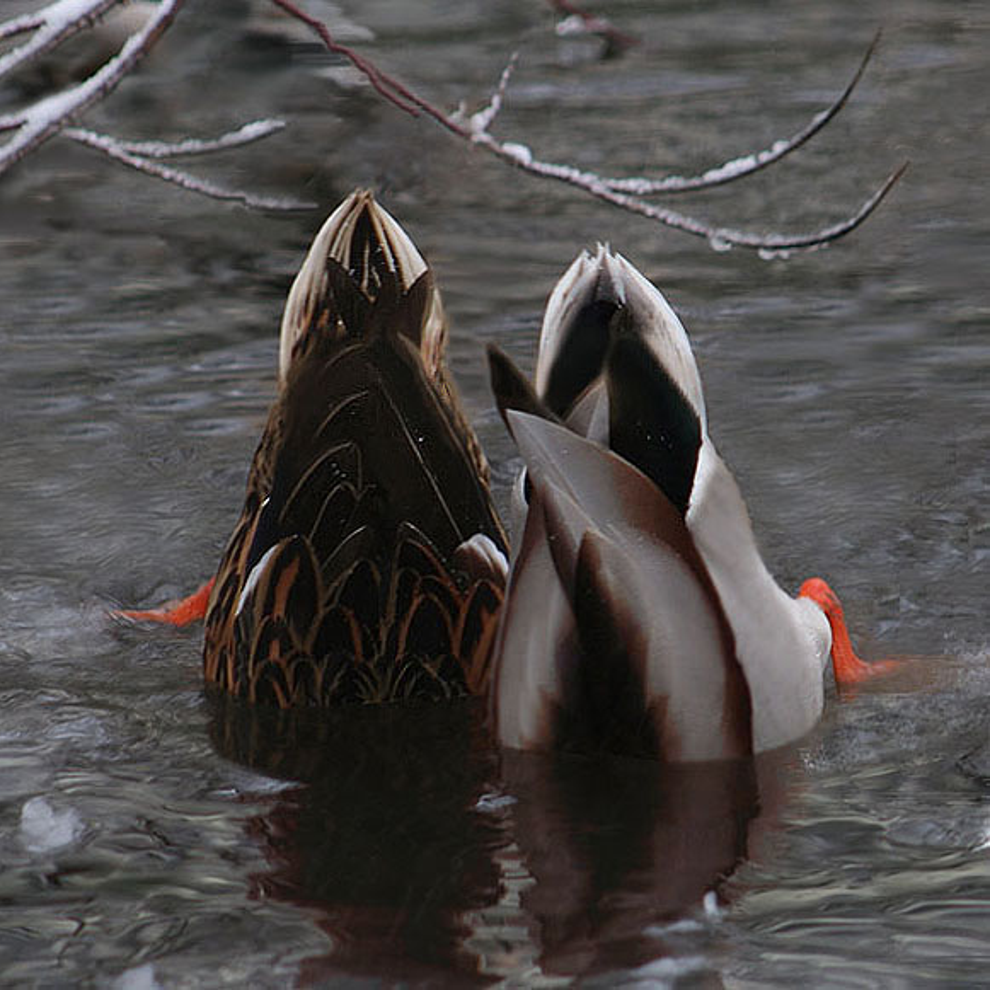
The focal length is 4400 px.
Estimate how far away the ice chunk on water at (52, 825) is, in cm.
796.5
